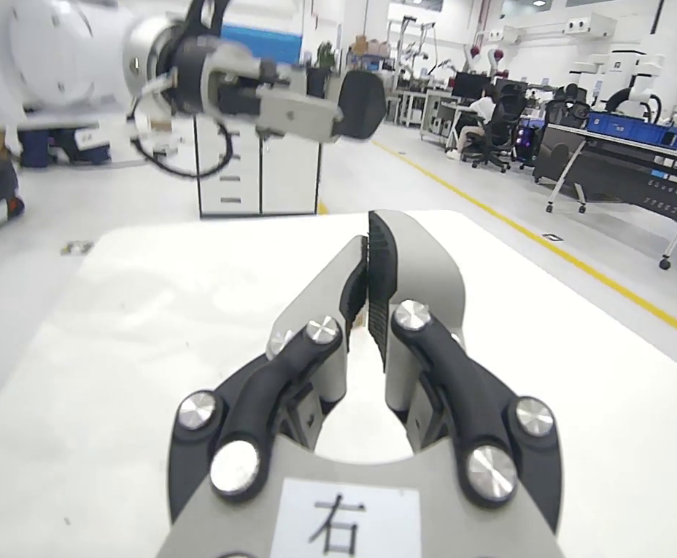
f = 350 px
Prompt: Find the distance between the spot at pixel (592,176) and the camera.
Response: around 2.65 m

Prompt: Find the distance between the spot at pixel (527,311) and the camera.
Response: around 0.40 m

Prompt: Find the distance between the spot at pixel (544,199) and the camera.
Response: around 3.14 m

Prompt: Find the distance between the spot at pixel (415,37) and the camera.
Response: around 5.51 m

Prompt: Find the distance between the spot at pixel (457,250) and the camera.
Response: around 0.52 m

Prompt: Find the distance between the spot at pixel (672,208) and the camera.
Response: around 2.07 m

